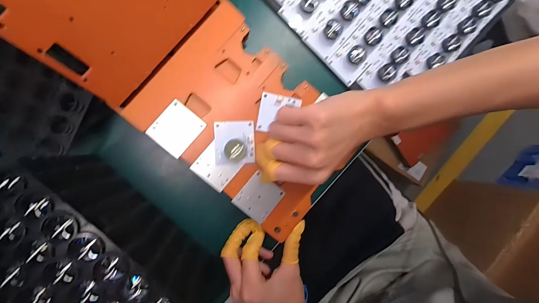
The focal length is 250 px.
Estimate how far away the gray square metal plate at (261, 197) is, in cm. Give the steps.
Opposite edges: (275, 183), (248, 216)
Real span ≈ 4.9 cm
Span in the image = √((275 - 248)² + (216 - 183)²) = 43 px
Distance from the camera = focal length × real span / span in the image = 250 × 4.9 / 43 = 28.5 cm
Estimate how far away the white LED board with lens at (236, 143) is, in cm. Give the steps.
Opposite edges: (234, 121), (234, 163)
Real span ≈ 4.7 cm
Span in the image = 163 - 121 = 42 px
Distance from the camera = focal length × real span / span in the image = 250 × 4.7 / 42 = 28.0 cm
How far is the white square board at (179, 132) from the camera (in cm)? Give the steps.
Opposite edges: (192, 111), (161, 147)
Real span ≈ 5.2 cm
Span in the image = √((192 - 161)² + (147 - 111)²) = 48 px
Distance from the camera = focal length × real span / span in the image = 250 × 5.2 / 48 = 27.1 cm
